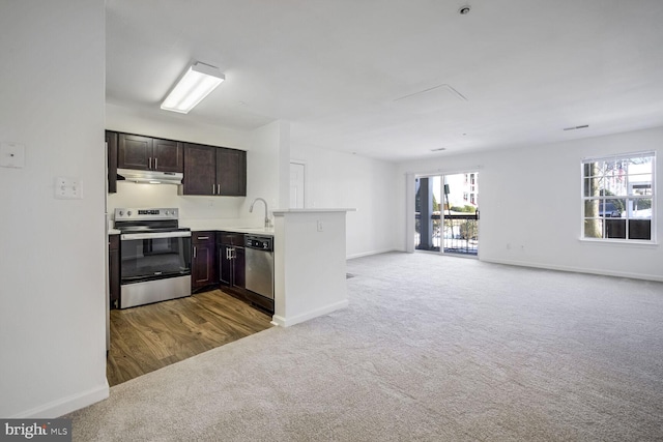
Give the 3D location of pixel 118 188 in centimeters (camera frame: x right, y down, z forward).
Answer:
(-280, -42, 388)

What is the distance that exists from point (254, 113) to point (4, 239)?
121 inches

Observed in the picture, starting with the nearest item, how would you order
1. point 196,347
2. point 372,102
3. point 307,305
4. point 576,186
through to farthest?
point 196,347
point 307,305
point 372,102
point 576,186

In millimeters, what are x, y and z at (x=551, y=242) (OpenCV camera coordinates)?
(4291, 424, 5750)

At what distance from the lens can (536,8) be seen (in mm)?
1959

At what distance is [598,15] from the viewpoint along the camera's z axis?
2.02 metres

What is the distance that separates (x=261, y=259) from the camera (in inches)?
132

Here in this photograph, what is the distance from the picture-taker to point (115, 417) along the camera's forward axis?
5.26ft

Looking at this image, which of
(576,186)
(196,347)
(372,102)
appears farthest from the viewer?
(576,186)

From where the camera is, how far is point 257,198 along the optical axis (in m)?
4.70

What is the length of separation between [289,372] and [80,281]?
140 cm

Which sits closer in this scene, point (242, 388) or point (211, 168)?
point (242, 388)

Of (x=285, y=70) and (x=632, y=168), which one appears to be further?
(x=632, y=168)

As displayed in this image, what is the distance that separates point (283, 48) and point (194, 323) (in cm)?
273

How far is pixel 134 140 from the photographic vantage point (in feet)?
12.3

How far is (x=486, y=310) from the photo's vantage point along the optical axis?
3354 millimetres

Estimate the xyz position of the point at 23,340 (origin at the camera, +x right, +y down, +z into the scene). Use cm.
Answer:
(-161, 62, 154)

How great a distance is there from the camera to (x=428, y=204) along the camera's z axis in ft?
26.7

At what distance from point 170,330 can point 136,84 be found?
2554mm

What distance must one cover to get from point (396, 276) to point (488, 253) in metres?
2.90

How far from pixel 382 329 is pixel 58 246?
2.47m

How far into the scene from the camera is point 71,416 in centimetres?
161
